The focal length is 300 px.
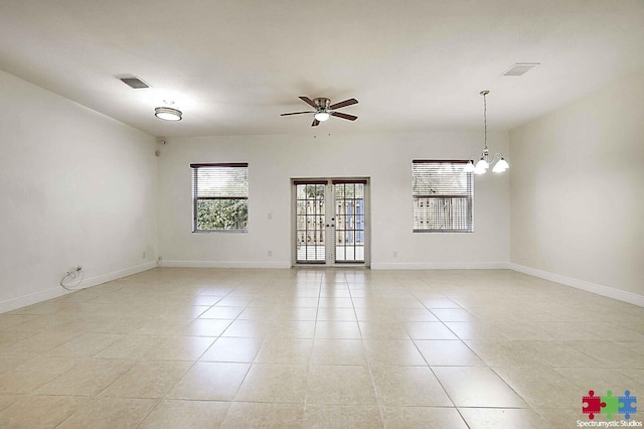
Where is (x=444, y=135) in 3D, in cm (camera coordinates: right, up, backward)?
(262, 169, -645)

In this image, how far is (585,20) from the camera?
2686 mm

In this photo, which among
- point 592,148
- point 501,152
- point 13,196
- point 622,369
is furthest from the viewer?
point 501,152

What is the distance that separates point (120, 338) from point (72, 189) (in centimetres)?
309

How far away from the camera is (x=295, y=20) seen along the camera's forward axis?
271cm

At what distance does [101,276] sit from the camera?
16.9 ft

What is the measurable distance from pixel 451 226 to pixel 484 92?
303 cm

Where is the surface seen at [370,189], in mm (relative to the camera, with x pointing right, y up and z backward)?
(1055, 533, -6508)

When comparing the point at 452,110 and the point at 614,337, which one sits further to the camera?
the point at 452,110

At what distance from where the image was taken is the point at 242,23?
2.76 m

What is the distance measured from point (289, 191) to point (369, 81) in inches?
128

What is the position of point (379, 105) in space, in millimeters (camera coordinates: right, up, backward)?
(921, 1737, -4789)

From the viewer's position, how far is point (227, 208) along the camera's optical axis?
6.74 m

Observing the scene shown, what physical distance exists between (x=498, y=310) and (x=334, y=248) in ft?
12.1

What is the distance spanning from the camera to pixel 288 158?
662 centimetres

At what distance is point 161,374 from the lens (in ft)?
7.05

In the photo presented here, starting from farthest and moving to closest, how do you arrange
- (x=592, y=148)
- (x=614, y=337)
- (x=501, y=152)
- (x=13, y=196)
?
(x=501, y=152)
(x=592, y=148)
(x=13, y=196)
(x=614, y=337)

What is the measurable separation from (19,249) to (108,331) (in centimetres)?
206

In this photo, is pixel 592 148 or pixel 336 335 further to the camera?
pixel 592 148

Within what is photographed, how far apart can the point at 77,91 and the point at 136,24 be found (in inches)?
88.0

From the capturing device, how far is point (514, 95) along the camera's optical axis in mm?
4395

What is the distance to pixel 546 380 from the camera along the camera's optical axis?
2.04m

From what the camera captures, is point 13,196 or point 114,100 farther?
point 114,100
